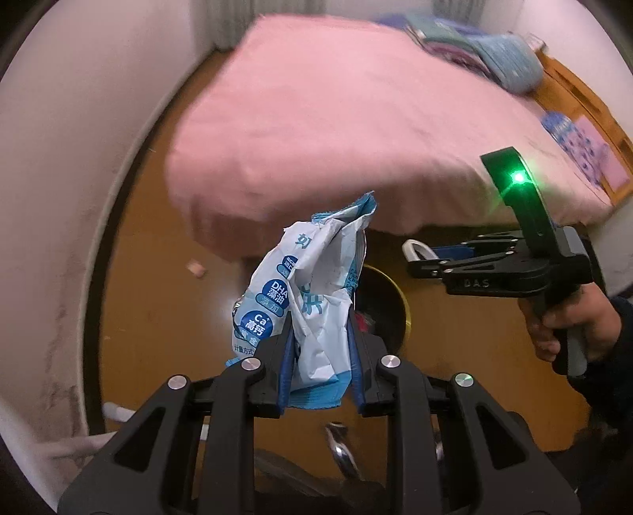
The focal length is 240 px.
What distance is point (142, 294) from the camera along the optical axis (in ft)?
2.209

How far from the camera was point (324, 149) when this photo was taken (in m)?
0.409

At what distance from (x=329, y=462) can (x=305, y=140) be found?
81.7cm

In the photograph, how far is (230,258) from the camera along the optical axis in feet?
1.823

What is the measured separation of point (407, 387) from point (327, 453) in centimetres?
69.1

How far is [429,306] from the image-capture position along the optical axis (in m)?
0.752

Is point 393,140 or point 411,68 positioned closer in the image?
point 393,140

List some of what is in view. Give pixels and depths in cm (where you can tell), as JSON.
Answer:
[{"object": "cup", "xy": [415, 250], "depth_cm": 24.6}, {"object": "white wall", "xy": [59, 159]}, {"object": "pink cover", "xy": [336, 119], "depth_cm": 48.2}, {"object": "small pinkish scrap", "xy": [197, 269], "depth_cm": 73.0}]

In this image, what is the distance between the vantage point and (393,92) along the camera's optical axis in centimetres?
61.8

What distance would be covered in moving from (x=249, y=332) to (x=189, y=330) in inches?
25.80

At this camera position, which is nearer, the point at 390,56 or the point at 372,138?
the point at 372,138

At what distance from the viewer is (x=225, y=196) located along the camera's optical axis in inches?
15.56

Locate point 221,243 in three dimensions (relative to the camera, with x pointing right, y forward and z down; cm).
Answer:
(-20.3, 49.2, -2.9)

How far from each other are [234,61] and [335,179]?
70.3 centimetres

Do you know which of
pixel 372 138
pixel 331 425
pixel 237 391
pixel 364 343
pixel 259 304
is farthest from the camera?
pixel 331 425

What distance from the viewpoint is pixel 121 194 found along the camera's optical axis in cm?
78.0

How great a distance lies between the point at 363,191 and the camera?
409mm

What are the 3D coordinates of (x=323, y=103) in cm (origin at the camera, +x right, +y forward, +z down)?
(1.5, 51.7, -38.1)
